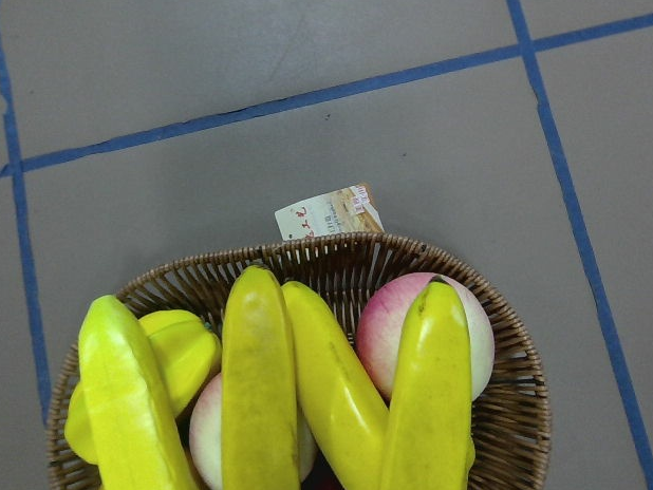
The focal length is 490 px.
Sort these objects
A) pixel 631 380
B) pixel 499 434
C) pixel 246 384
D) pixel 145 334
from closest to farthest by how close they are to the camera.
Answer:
1. pixel 246 384
2. pixel 145 334
3. pixel 499 434
4. pixel 631 380

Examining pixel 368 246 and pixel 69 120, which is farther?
pixel 69 120

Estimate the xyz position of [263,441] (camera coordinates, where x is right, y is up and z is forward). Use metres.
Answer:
(-0.031, -0.096, 0.238)

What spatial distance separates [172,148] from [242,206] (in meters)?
0.071

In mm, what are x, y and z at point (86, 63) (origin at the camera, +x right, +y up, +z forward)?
(-188, 142, 383)

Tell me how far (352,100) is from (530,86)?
13.5cm

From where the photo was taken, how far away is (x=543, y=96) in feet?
1.198

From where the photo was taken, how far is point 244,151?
1.211 feet

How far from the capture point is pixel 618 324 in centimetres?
34.3

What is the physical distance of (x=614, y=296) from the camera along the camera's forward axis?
346 millimetres

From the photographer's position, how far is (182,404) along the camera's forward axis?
0.286 metres

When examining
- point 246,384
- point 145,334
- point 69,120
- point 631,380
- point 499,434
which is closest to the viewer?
point 246,384

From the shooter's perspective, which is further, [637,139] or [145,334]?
[637,139]

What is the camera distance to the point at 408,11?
37.7 cm

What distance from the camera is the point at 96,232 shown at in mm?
366

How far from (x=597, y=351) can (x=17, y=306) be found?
0.420 meters

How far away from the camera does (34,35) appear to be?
0.388m

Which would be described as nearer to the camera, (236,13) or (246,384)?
(246,384)

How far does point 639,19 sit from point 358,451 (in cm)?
37.7

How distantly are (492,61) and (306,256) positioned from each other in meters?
0.208

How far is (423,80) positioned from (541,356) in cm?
21.9

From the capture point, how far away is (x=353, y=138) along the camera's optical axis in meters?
0.367

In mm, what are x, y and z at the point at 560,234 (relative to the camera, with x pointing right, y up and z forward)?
(169, 7, 352)
